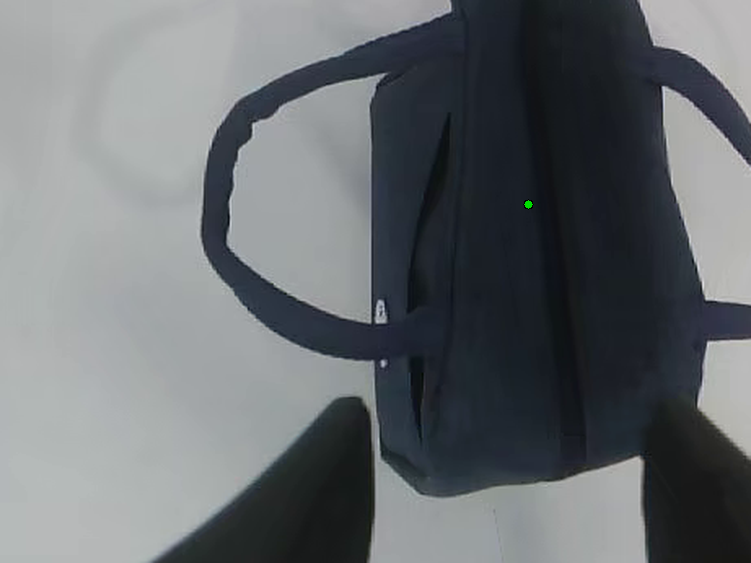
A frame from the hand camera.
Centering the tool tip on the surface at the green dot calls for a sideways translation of 0.010 meters right.
